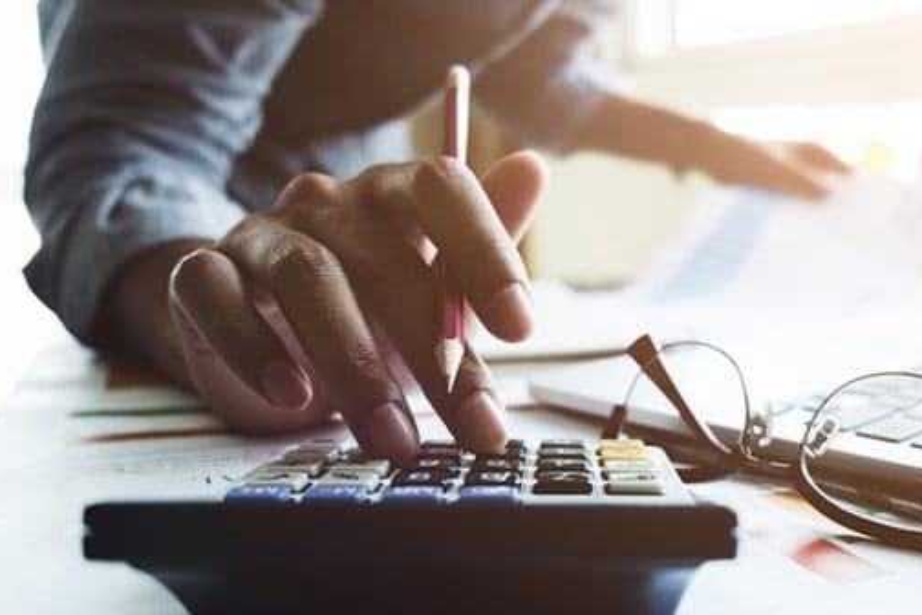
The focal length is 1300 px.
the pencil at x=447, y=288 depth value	454 millimeters.
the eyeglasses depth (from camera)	461 millimeters.
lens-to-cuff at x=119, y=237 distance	607 millimeters.
